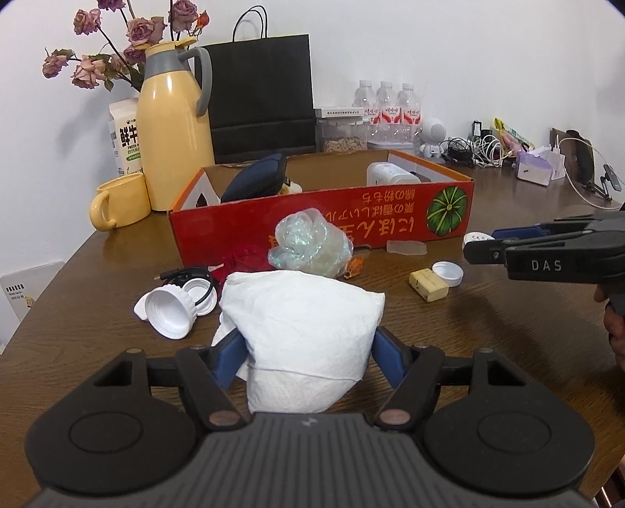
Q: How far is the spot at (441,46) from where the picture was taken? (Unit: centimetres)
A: 64.2
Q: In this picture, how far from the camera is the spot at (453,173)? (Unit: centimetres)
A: 32.5
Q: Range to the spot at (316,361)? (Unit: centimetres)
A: 12.6
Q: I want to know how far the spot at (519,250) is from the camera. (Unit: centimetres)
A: 14.2
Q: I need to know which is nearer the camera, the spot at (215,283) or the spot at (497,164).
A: spot at (215,283)
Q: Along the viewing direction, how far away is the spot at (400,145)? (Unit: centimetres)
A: 64.1
